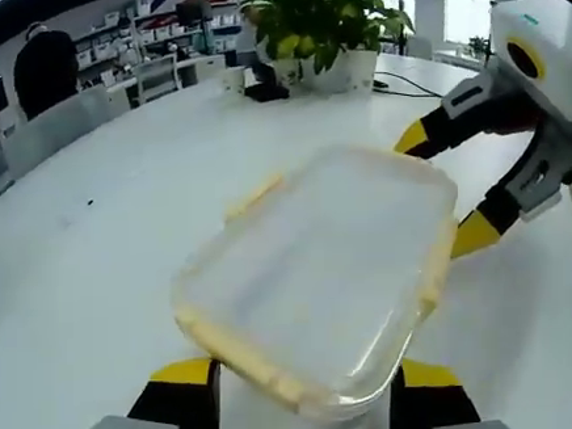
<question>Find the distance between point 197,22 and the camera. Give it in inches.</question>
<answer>I'd say 129.1 inches.</answer>
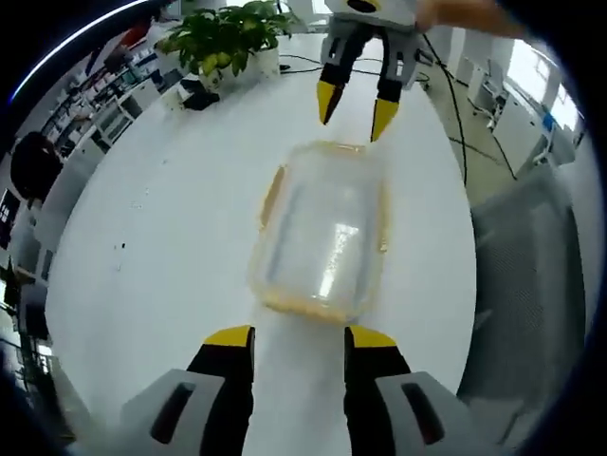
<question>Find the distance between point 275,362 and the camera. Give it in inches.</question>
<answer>I'd say 7.3 inches.</answer>
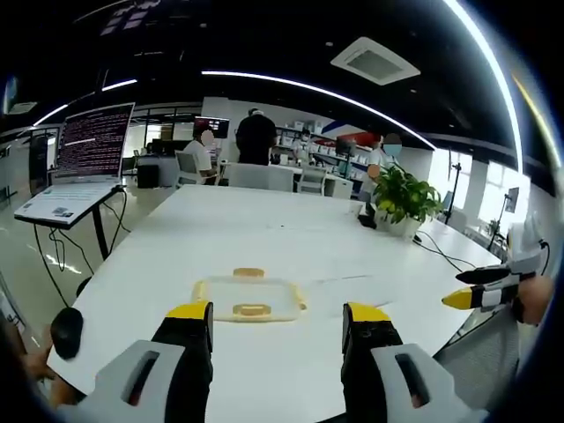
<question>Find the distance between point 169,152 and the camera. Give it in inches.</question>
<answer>I'd say 164.4 inches.</answer>
